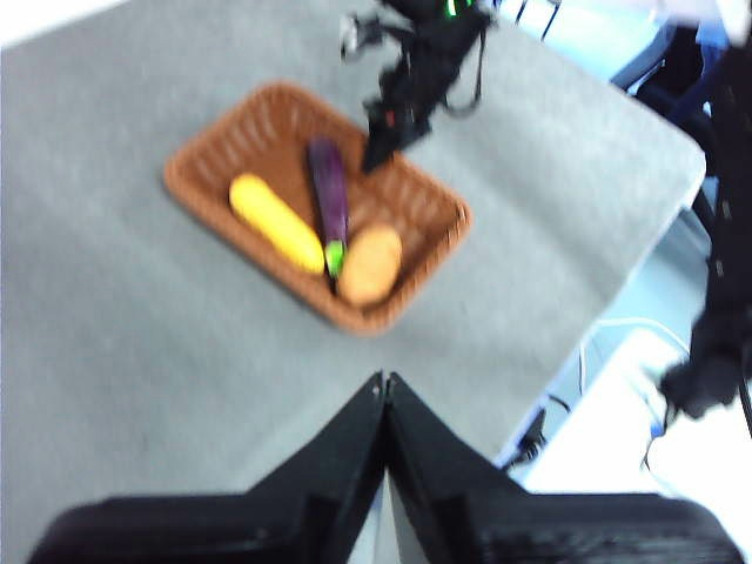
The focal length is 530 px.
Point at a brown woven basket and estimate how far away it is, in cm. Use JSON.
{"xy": [186, 188], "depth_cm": 56.2}
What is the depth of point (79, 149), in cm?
63.0
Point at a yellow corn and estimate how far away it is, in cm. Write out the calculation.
Position in the image: (275, 220)
Edges: (233, 180), (323, 271)
Apparent span = √((323 − 233)² + (271 − 180)²) = 128 px
Actual span ≈ 15.0 cm
Distance from the camera = focal length × actual span / apparent span = 530 × 15.0 / 128 = 62.1 cm
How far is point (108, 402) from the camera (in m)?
0.493
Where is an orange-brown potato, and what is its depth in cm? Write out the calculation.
Position in the image: (370, 266)
Edges: (344, 258), (399, 274)
Apparent span = √((399 − 344)² + (274 − 258)²) = 57 px
Actual span ≈ 6.2 cm
Distance from the camera = focal length × actual span / apparent span = 530 × 6.2 / 57 = 57.6 cm
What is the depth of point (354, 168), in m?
0.656
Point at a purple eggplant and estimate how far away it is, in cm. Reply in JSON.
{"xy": [328, 193], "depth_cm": 62.1}
